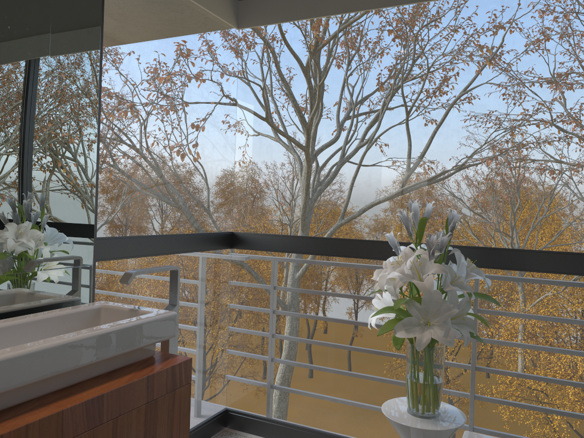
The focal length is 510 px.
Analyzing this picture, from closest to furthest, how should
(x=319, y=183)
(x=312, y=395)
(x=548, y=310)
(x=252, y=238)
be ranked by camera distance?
1. (x=252, y=238)
2. (x=312, y=395)
3. (x=319, y=183)
4. (x=548, y=310)

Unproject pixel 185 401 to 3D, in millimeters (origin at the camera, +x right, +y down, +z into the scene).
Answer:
(-352, 619, 1672)

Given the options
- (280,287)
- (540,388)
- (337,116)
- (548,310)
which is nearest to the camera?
(280,287)

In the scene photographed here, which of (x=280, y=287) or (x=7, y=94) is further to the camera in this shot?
(x=280, y=287)

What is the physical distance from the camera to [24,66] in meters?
1.60

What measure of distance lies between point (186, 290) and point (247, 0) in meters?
35.3

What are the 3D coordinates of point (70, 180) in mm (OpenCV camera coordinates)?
(-783, -118, 1788)

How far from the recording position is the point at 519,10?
408 cm

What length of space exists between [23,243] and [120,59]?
15.3 meters

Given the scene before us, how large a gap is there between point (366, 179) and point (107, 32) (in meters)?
4.65

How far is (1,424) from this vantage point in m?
1.14

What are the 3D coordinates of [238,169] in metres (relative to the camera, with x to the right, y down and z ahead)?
(-0.58, -0.48, 5.46)

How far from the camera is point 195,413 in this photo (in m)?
6.56

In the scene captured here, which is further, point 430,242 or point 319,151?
point 319,151

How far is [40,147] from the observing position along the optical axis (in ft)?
5.44

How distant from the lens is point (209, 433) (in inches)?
104

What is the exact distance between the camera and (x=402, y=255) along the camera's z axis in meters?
1.82

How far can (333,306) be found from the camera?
4.69m

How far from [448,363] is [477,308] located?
0.70 metres

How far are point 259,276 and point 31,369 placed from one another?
1412cm

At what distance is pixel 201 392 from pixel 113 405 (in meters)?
6.02

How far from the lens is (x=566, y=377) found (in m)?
27.3

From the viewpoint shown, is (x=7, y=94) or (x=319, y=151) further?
(x=319, y=151)
